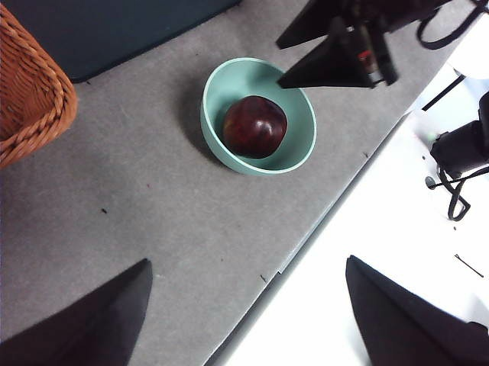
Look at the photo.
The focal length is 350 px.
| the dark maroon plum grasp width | 5.9 cm. |
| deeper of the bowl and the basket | The bowl. |
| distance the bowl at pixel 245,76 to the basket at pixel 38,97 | 18.8 cm. |
